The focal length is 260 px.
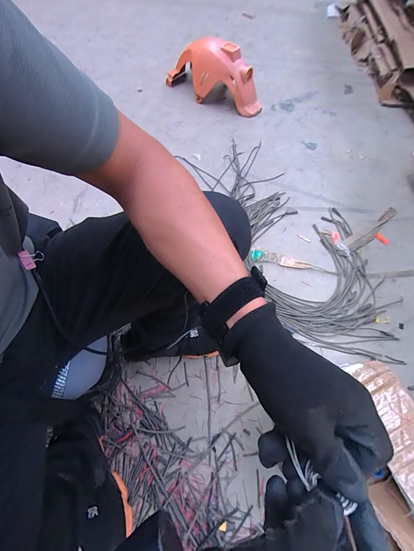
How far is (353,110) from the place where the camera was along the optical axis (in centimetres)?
115.0

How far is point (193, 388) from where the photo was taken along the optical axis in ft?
2.143

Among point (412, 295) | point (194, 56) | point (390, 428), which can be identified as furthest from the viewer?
point (194, 56)

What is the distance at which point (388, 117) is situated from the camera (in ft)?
3.730

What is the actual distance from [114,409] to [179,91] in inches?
52.41

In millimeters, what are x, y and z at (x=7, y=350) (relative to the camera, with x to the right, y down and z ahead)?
(-247, 93, 325)

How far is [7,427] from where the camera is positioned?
318 millimetres

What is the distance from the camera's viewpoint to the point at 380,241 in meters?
0.860

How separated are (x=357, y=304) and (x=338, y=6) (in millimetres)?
2037

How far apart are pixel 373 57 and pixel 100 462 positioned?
1.874 m

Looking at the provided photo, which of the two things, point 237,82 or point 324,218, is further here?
point 237,82

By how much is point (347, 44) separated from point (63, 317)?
1.899 metres

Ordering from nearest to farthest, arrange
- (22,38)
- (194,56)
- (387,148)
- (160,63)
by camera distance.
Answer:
(22,38) → (387,148) → (194,56) → (160,63)

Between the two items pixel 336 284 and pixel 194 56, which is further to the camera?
pixel 194 56

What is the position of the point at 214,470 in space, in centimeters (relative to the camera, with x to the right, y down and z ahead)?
(1.7, 42.7, 57.7)

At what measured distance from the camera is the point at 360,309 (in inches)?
29.04

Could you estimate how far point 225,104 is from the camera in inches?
45.99

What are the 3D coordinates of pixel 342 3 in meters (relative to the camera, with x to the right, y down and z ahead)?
(0.824, -1.659, 1.606)

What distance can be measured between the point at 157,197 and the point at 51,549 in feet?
1.336

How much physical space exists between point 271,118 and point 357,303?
0.870m

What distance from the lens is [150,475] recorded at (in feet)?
1.854

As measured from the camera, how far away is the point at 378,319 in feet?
2.397
